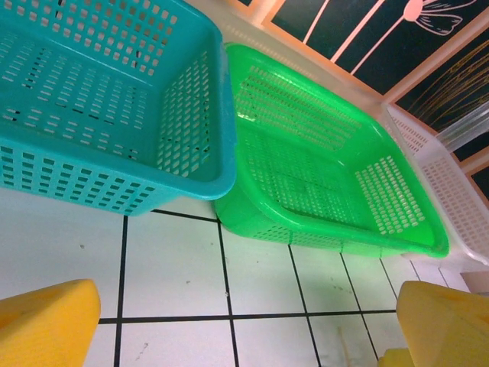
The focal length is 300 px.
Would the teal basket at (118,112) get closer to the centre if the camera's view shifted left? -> yes
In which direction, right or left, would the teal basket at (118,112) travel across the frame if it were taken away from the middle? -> left
